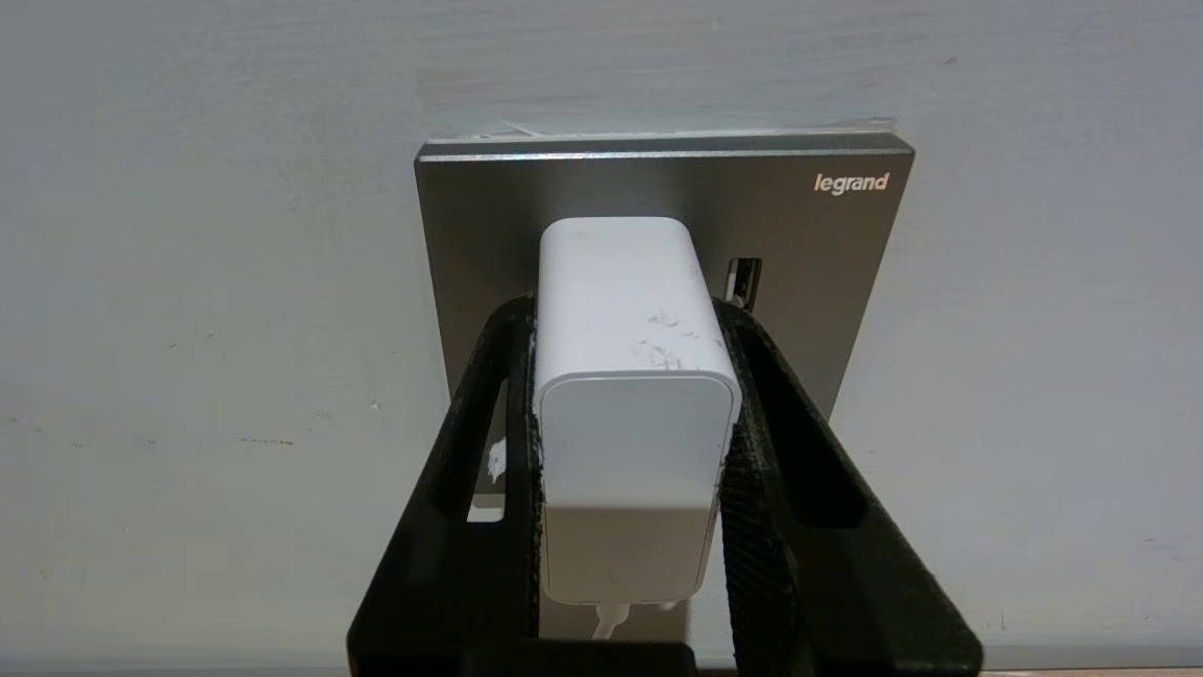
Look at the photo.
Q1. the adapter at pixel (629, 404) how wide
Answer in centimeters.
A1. ~2.9 cm

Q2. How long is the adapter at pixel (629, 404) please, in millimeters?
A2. ~72 mm

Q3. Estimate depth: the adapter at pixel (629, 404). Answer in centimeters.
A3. ~9.8 cm

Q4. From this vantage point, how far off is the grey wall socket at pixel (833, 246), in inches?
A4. ~5.4 in

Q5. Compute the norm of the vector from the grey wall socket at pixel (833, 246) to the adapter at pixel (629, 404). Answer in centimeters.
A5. ~6.7 cm

